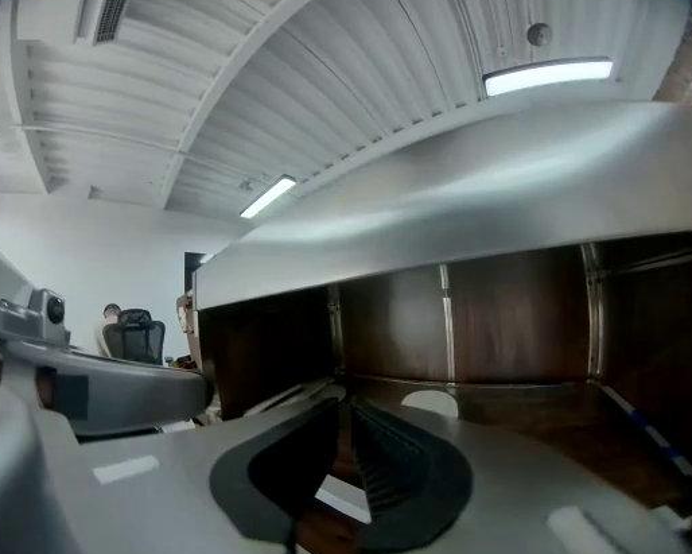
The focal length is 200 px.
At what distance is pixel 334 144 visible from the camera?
2.227 m

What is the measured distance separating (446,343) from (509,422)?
24.4cm

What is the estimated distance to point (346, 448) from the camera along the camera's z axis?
0.764 feet

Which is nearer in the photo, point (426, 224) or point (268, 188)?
point (426, 224)

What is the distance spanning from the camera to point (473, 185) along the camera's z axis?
0.084m

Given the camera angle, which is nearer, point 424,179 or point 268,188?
point 424,179

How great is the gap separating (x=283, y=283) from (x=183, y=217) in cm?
364.3

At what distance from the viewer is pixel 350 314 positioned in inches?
25.33

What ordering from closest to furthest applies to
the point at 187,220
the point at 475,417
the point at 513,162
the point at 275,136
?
the point at 513,162, the point at 475,417, the point at 275,136, the point at 187,220

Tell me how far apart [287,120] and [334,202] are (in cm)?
232.9

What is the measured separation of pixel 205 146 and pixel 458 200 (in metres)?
2.753

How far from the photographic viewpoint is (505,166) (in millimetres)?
75

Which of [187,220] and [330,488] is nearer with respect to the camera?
[330,488]

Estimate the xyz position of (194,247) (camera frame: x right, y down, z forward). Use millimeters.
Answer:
(-2355, -512, 2735)

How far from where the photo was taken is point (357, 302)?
2.073 feet

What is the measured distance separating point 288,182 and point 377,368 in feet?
7.391

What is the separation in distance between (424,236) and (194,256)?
2.294 meters

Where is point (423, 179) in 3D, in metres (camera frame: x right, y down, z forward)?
(0.040, -0.051, 0.099)

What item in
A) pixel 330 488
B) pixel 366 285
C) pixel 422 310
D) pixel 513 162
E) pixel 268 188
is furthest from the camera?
pixel 268 188

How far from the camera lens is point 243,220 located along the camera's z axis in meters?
3.547

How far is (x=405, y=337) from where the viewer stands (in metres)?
0.524

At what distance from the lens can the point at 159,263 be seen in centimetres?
226.7

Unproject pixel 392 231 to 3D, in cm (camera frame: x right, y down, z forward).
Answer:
(2.5, -2.5, 10.9)
